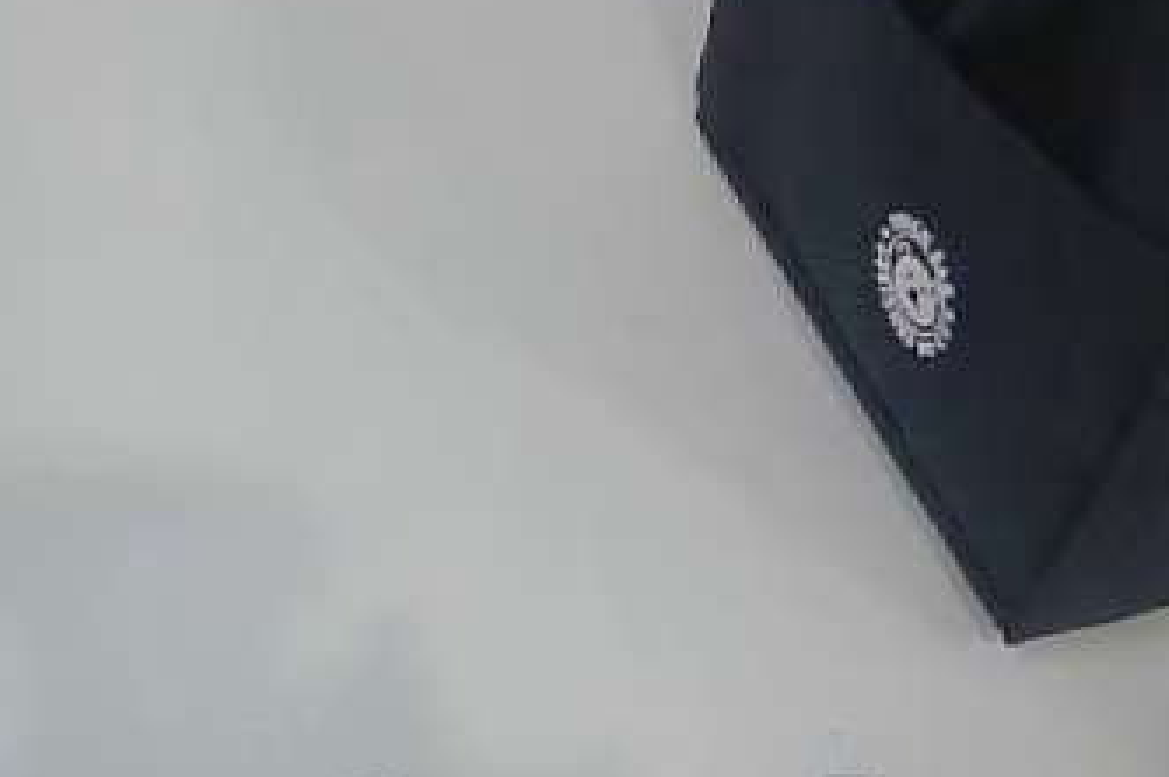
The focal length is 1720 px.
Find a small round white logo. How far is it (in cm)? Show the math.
Position in the image: (915, 281)
Opposite edges: (894, 216), (940, 356)
Size in the image = sqrt((940 - 894)^2 + (356 - 216)^2) = 147 px
True size: about 3.4 cm
Depth = focal length * true size / size in the image = 1720 * 3.4 / 147 = 39.8 cm
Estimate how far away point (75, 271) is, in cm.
48.6
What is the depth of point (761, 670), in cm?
40.1
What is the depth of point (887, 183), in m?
0.40
